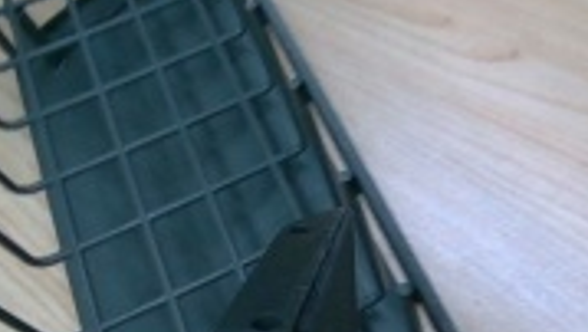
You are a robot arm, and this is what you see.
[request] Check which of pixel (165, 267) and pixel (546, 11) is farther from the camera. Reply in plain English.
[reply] Between pixel (165, 267) and pixel (546, 11), the more distant from the lens is pixel (546, 11).
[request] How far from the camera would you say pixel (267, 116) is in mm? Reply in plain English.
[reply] Measured from the camera, pixel (267, 116) is 260 millimetres away.
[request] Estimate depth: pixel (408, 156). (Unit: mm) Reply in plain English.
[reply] In camera coordinates, pixel (408, 156) has a depth of 258 millimetres.
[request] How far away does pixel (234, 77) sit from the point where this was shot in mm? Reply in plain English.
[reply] From the viewpoint of this photo, pixel (234, 77) is 268 millimetres away.
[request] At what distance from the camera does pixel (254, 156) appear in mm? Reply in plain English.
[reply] The camera is separated from pixel (254, 156) by 255 millimetres.
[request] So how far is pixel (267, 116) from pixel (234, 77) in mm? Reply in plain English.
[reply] The distance separating pixel (267, 116) and pixel (234, 77) is roughly 20 millimetres.
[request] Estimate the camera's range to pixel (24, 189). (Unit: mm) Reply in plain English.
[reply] The range from the camera to pixel (24, 189) is 288 millimetres.
